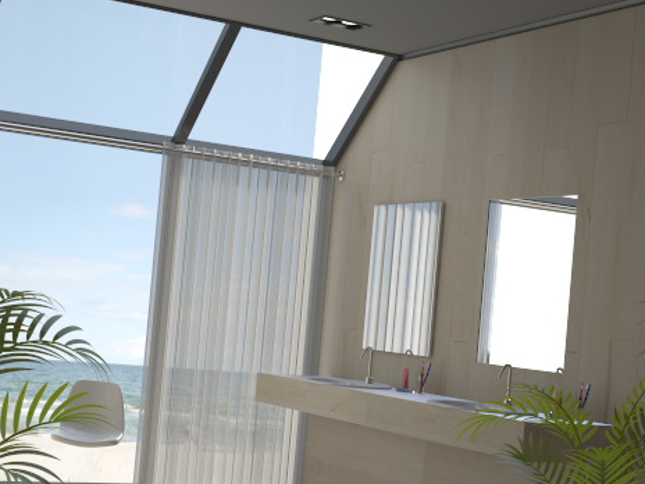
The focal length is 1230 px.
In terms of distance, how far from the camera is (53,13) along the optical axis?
56.7ft

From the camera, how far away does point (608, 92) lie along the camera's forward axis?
6031mm

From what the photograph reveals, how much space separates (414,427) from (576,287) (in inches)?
40.6

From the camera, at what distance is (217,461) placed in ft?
24.5

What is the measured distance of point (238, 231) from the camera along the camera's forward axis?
24.8ft

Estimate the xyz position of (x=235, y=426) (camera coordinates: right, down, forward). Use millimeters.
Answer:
(-532, 1130, 7514)

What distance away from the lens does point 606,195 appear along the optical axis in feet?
19.6

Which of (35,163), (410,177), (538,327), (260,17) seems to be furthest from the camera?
(35,163)

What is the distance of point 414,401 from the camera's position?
616 centimetres

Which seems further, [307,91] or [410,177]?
[307,91]

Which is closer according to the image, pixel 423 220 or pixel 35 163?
pixel 423 220

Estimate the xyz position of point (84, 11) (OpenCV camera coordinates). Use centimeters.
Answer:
(-340, -329, 1743)

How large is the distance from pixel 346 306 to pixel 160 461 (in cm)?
151

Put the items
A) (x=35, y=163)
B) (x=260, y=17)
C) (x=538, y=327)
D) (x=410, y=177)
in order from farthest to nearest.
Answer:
1. (x=35, y=163)
2. (x=410, y=177)
3. (x=260, y=17)
4. (x=538, y=327)

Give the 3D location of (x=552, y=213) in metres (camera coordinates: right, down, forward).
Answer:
(1.13, -0.14, 6.27)

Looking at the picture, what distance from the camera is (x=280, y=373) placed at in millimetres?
7675

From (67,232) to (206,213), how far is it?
1026 centimetres

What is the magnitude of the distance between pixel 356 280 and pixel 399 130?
0.96m

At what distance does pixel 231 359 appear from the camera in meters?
7.51

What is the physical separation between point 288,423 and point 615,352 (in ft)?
8.35

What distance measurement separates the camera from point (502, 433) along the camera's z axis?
18.4ft

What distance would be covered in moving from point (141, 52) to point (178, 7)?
442 inches

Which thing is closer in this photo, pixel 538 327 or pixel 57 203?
pixel 538 327
